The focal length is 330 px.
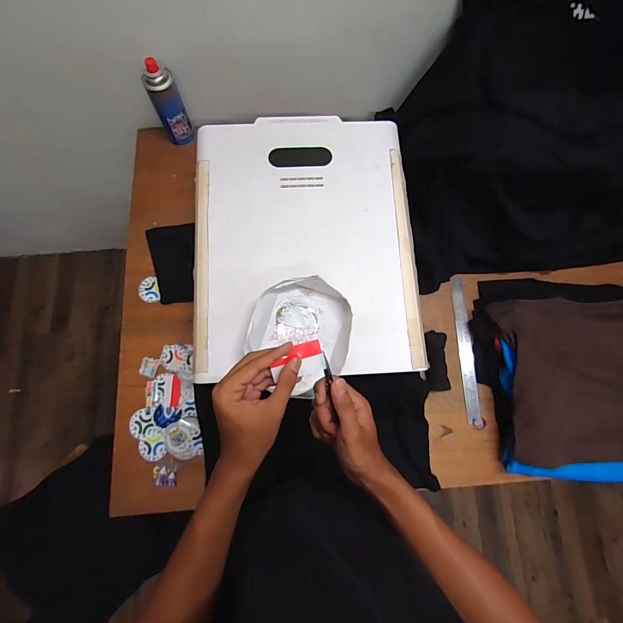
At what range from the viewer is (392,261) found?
61.2 centimetres

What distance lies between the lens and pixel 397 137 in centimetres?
68.2

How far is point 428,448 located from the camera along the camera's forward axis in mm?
695

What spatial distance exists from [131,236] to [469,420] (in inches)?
34.26

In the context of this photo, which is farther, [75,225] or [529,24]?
[75,225]

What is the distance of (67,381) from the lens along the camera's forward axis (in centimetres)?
144.2

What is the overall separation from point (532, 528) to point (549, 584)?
20.6cm

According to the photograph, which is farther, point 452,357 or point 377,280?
point 452,357

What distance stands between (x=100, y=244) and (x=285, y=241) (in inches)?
68.15

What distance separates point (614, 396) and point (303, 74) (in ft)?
3.23

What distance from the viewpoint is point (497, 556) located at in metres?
1.35

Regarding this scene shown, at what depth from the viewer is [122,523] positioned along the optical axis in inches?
53.54

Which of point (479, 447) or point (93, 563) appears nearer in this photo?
point (479, 447)

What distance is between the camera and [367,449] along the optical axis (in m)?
0.38

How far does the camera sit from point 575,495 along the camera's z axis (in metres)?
1.40

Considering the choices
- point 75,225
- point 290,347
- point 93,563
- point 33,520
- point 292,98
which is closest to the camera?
point 290,347

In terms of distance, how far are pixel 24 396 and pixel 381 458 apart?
1.65 meters

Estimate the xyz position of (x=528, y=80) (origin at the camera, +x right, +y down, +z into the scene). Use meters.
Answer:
(0.353, -0.376, 0.546)

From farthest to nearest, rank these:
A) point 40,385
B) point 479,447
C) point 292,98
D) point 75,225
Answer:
point 75,225 → point 40,385 → point 292,98 → point 479,447

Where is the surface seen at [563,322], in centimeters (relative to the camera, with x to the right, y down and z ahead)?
(50.4, 2.3, 67.0)

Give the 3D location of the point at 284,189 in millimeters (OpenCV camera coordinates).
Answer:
(-52, -234, 640)

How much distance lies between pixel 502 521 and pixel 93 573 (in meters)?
1.63

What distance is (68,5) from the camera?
1383 mm
